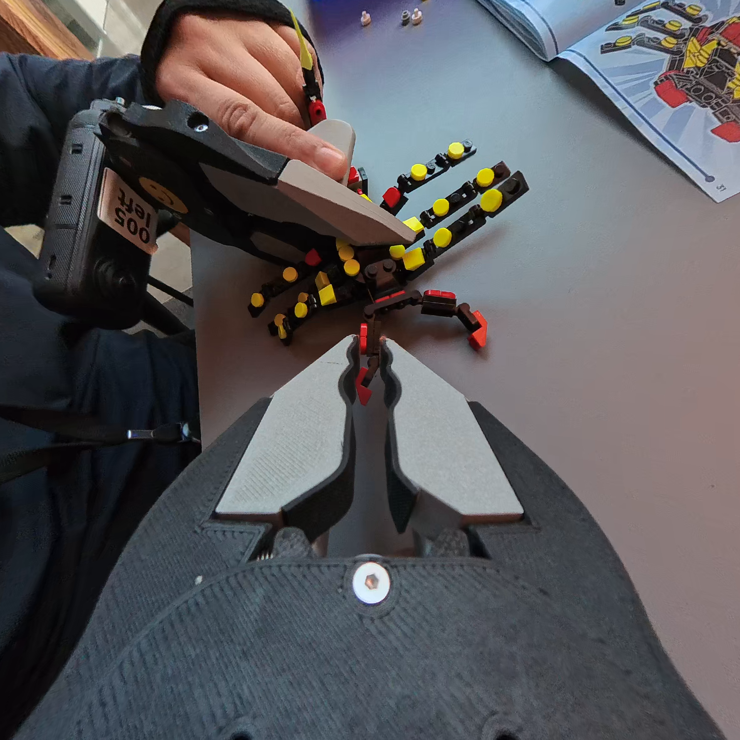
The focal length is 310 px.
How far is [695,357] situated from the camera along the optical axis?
0.405 feet

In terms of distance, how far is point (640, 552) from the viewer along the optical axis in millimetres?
112

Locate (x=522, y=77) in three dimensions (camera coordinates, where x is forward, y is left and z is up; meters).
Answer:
(0.194, -0.095, 0.183)

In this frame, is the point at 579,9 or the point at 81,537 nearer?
the point at 579,9

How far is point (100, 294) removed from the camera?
158mm

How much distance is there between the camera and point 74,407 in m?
0.234

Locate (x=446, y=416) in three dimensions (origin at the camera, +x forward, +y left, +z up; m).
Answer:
(0.090, -0.022, -0.013)

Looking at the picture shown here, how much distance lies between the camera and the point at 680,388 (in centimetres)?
12.2

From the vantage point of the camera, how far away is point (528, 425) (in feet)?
0.448

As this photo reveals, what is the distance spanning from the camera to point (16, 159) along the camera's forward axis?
26.7 cm

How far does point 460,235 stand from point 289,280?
0.091 metres

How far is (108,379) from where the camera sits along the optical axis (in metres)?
0.260

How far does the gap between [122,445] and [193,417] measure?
5.8 centimetres

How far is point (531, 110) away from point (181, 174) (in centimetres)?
19.9

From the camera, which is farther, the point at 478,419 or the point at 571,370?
the point at 571,370

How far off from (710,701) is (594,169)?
8.53 inches

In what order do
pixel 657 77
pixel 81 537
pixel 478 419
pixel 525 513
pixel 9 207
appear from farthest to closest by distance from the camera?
pixel 9 207 > pixel 81 537 > pixel 657 77 > pixel 478 419 > pixel 525 513

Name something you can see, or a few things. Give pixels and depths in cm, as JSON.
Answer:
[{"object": "lego model", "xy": [376, 276], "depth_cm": 15.0}, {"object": "grey table", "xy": [600, 360], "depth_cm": 13.4}, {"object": "open instruction booklet", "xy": [660, 80], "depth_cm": 15.6}]
